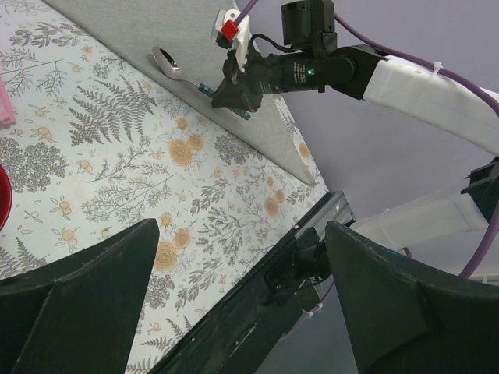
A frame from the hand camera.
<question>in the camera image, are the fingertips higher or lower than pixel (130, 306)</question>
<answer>higher</answer>
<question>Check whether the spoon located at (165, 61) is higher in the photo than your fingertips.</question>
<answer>yep</answer>
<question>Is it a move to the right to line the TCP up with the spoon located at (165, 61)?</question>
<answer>nope</answer>
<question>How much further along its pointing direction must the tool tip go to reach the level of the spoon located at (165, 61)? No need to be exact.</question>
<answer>41 cm</answer>
